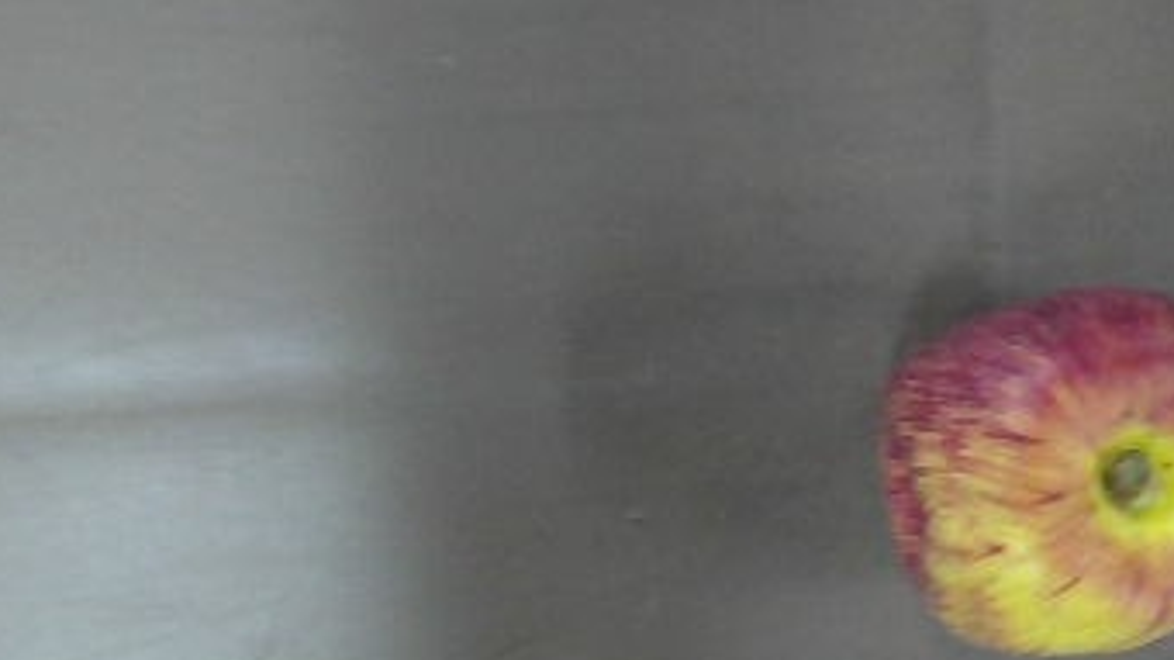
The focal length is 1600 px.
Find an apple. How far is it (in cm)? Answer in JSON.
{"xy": [1085, 444], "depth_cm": 31.6}
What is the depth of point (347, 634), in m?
0.419
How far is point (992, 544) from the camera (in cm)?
32.6
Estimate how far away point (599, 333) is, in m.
0.401
